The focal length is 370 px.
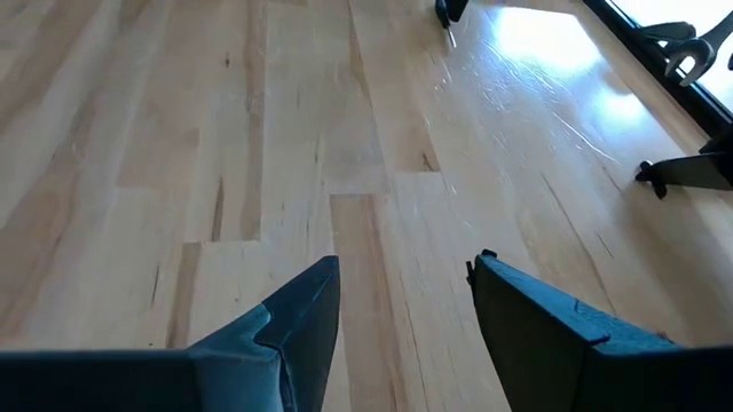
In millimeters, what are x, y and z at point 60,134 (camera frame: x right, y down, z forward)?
(-205, -48, 239)

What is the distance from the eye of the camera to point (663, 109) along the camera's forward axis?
0.401m

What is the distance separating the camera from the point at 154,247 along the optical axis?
207 millimetres

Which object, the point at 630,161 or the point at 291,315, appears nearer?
the point at 291,315

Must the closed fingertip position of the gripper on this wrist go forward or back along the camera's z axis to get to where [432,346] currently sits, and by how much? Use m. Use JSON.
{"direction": "forward", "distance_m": 0.094}

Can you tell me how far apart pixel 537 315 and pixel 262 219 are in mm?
189

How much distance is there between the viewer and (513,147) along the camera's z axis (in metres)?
0.316

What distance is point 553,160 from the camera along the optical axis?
315mm

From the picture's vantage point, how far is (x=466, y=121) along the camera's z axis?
12.77 inches

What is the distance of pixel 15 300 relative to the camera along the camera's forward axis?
0.586ft

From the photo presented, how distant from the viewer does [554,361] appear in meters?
0.065

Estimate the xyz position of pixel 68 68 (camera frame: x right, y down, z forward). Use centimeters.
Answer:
(-22.9, -10.5, 27.5)

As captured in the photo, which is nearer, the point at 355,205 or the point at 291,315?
the point at 291,315

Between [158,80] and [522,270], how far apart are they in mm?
302

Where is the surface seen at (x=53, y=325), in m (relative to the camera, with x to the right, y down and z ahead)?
(-0.153, 0.056, 0.175)

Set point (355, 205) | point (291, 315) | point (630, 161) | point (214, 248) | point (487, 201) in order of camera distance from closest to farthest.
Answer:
point (291, 315)
point (214, 248)
point (355, 205)
point (487, 201)
point (630, 161)

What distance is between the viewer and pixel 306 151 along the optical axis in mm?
269

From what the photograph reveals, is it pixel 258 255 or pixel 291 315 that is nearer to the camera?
pixel 291 315

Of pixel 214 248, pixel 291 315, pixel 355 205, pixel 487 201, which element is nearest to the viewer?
pixel 291 315

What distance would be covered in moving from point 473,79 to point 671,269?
231 mm

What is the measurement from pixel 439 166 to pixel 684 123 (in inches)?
12.12

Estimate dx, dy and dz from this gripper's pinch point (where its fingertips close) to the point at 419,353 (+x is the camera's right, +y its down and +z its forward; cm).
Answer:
(1.4, 6.0, 9.0)

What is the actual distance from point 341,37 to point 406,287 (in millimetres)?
266

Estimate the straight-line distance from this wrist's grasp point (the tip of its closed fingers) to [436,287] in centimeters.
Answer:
12.2

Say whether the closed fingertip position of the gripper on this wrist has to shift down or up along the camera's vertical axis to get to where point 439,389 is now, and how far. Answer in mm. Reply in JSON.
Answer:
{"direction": "down", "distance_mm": 75}

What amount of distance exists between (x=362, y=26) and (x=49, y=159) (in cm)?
29.3

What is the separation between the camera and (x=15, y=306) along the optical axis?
0.580 feet
